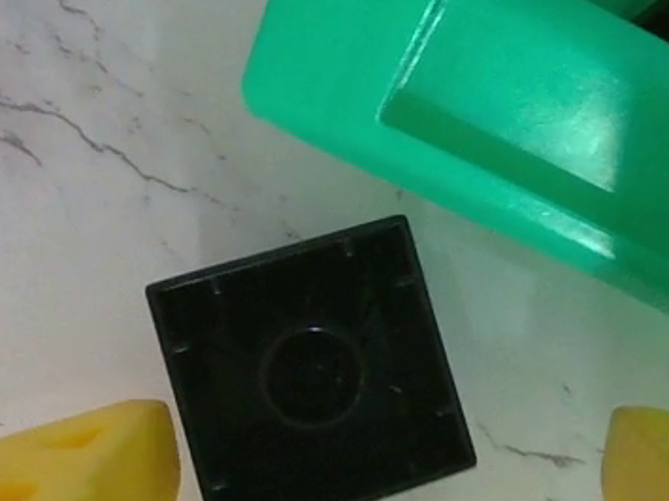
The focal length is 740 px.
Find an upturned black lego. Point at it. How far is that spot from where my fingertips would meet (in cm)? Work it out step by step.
Where the fingertips would meet: at (391, 441), depth ≈ 9.5 cm
Upturned black lego: at (308, 373), depth ≈ 8.7 cm
Forward = object depth − fingertip depth = 8.7 − 9.5 = -0.8 cm
Right of the fingertips ≈ -1.0 cm
Down from the fingertips ≈ -1.0 cm
Distance = √(forward² + right² + down²) = √((-0.8)² + (-1.0)² + (-1.0)²) = 1.6 cm
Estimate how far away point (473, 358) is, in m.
0.113
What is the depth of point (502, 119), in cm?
7.8
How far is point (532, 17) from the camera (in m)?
0.070
